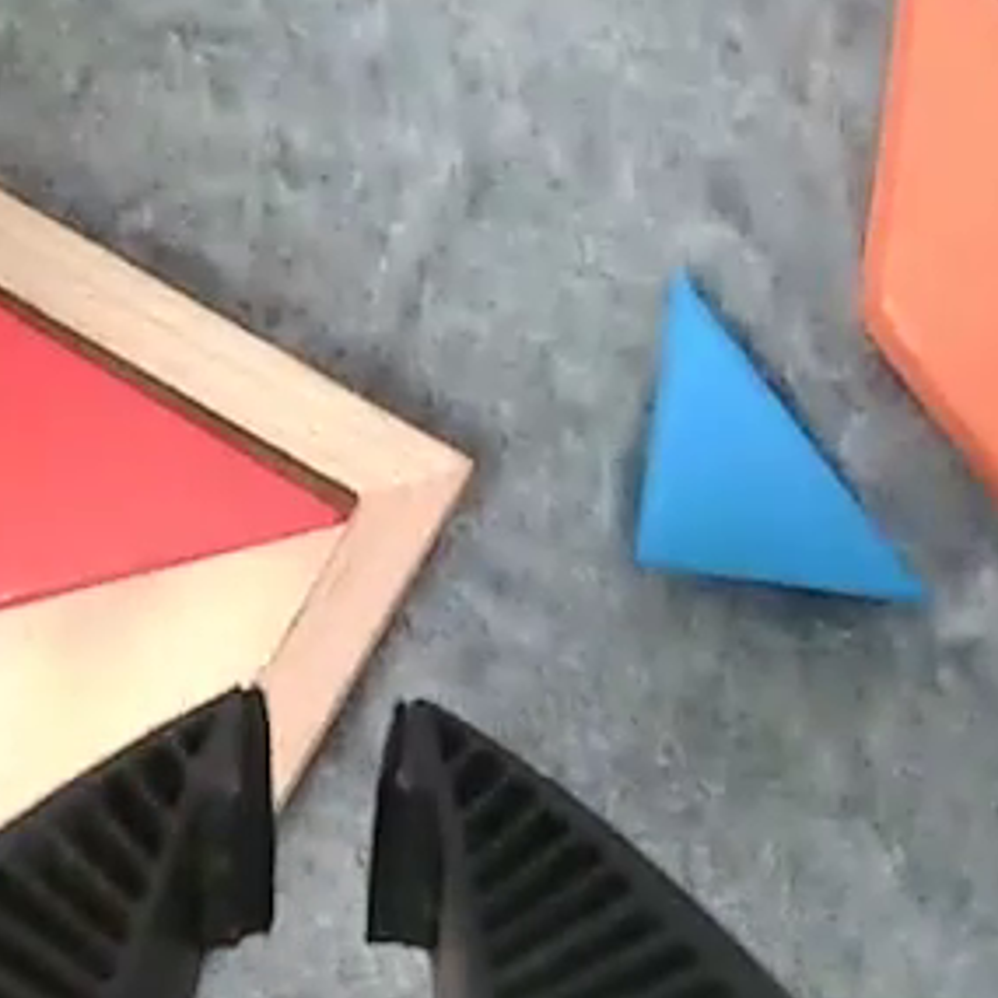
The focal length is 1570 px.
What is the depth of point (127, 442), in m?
0.19
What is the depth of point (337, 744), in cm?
19.4
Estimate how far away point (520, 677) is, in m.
0.19
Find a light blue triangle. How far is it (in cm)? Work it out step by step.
Pixel: (751, 481)
Opposite edges: (637, 558), (808, 429)
Size in pixels = √((808 − 637)² + (558 − 429)²) = 214 px
True size ≈ 2.5 cm
Depth = focal length × true size / size in pixels = 1570 × 2.5 / 214 = 18.3 cm
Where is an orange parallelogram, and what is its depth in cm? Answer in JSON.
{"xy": [996, 215], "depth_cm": 18.3}
